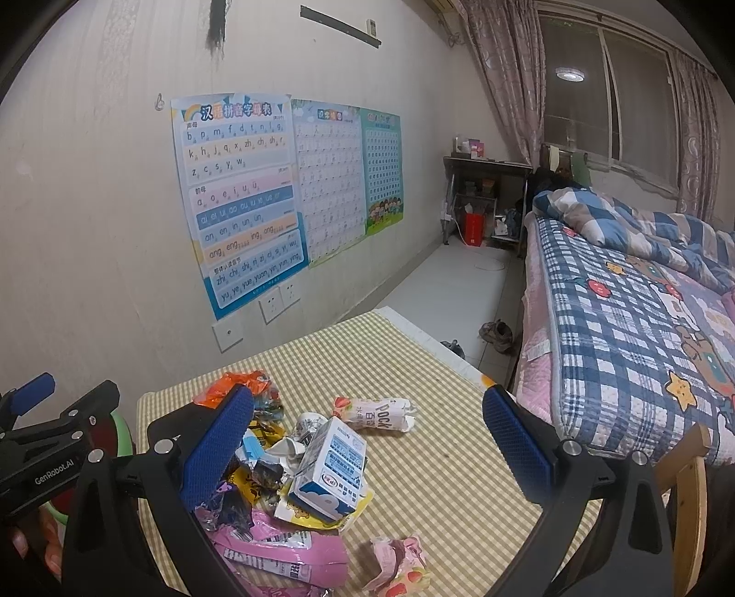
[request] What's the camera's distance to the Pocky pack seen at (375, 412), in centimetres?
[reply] 32.0 cm
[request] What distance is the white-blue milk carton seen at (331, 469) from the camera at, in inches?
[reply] 8.7 in
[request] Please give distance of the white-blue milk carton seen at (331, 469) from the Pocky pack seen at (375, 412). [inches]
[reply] 4.3 in
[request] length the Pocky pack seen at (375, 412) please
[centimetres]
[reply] 9.9 cm
